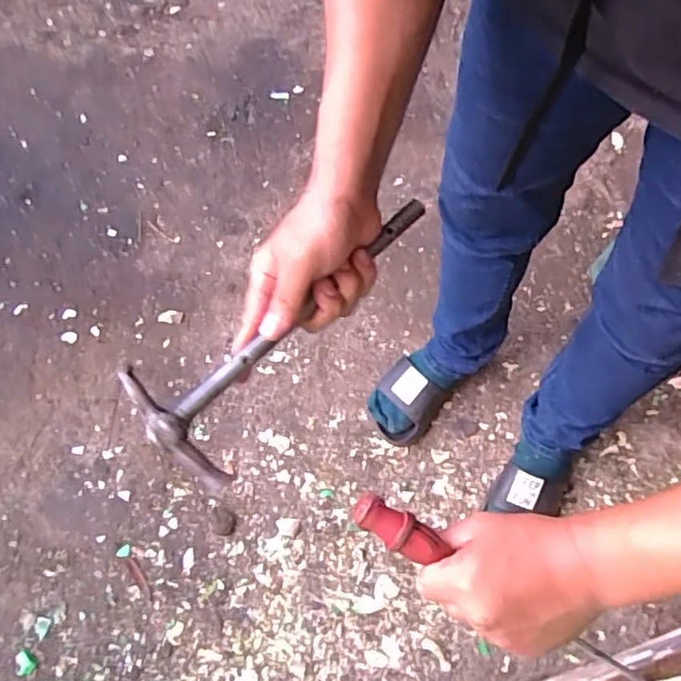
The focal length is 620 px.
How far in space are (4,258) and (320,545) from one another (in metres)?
0.86

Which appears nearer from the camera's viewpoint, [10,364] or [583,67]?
[583,67]

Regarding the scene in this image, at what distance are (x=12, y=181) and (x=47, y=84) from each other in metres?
0.26

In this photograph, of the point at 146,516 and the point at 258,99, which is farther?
the point at 258,99

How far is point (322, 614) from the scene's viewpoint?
3.278 feet

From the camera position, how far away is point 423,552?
15.44 inches

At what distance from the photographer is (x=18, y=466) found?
110.7 cm

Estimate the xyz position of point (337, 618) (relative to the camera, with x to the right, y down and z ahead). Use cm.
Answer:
(-0.4, 44.5, 99.5)

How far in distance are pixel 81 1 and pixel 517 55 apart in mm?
1409

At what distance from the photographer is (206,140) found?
133.7cm

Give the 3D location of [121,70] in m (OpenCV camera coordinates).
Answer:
(-0.505, -0.623, 1.430)

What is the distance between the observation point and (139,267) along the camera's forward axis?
1249 mm

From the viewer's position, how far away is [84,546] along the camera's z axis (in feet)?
3.45

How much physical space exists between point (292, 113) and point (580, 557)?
3.942ft

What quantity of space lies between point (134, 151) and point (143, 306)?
1.231 feet

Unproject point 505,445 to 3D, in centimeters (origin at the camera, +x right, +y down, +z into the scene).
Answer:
(28.4, 18.0, 106.6)

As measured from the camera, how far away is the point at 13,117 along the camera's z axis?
4.605 feet

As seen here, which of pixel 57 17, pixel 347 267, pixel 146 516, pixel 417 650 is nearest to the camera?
pixel 347 267

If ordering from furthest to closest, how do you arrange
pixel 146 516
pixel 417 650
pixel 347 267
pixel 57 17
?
1. pixel 57 17
2. pixel 146 516
3. pixel 417 650
4. pixel 347 267

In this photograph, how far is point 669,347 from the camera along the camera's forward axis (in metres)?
0.64

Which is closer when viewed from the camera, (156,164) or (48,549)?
(48,549)

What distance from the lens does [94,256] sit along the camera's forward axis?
1269 millimetres

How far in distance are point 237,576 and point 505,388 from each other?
562 mm
